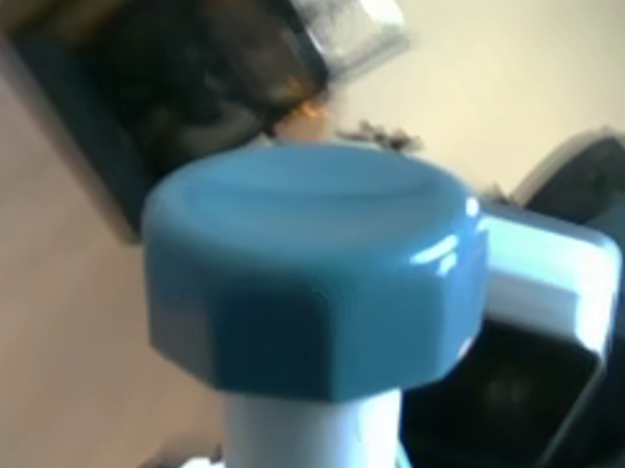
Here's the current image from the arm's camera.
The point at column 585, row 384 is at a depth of 5.8 in.
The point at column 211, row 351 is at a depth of 2.6 in.
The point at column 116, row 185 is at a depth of 40.3 in.
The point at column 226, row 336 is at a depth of 2.5 in.
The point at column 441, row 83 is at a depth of 160.5 in.
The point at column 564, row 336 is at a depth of 5.5 in.
